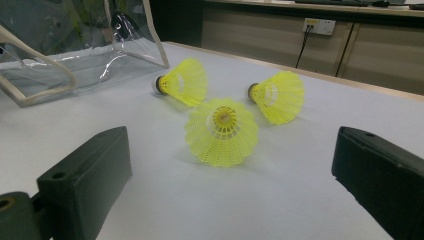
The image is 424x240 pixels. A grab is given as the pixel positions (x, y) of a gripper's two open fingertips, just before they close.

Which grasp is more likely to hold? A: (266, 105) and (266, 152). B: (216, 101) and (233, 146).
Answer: B

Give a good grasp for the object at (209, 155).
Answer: [[170, 131], [267, 131]]

